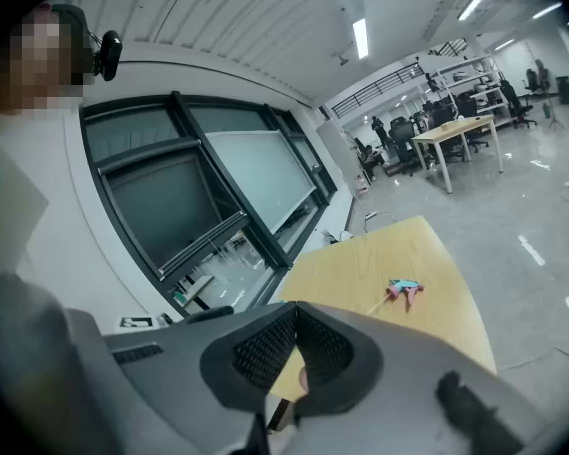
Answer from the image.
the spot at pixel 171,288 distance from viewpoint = 0.80 m
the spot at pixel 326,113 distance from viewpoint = 4.36 m
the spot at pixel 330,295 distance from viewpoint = 0.45 m
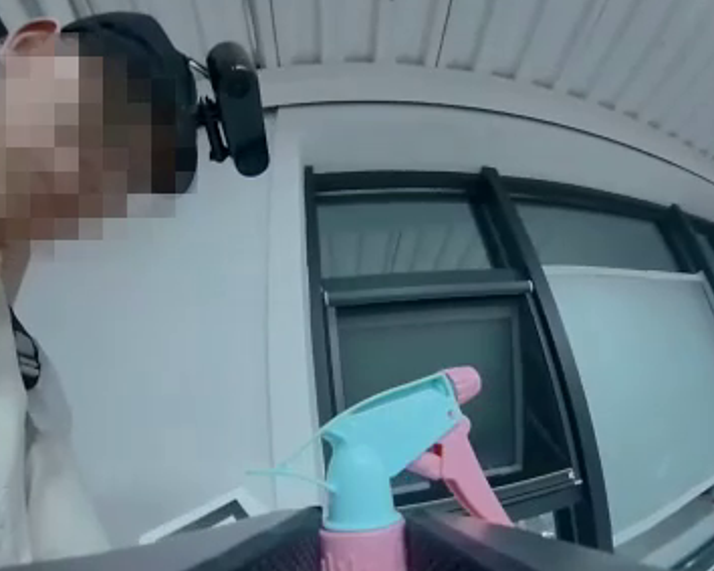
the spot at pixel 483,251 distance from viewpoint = 1.55 m
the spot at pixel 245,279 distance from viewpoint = 0.90 m
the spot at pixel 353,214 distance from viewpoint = 1.61 m
